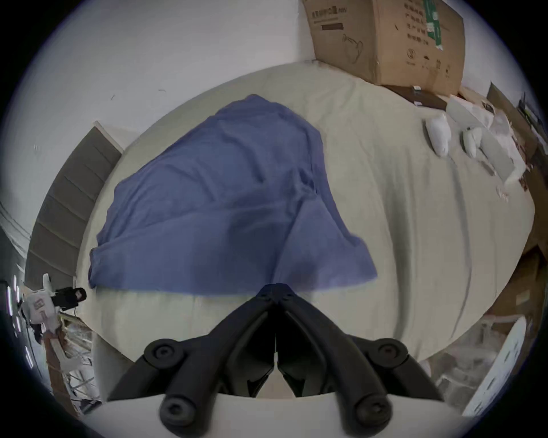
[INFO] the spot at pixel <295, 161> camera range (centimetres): 21.9
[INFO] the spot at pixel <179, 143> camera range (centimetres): 37.5
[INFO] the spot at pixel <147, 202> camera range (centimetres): 29.0
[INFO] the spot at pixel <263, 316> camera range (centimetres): 7.1
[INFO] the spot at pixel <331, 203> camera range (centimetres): 17.5
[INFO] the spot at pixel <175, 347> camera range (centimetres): 4.2
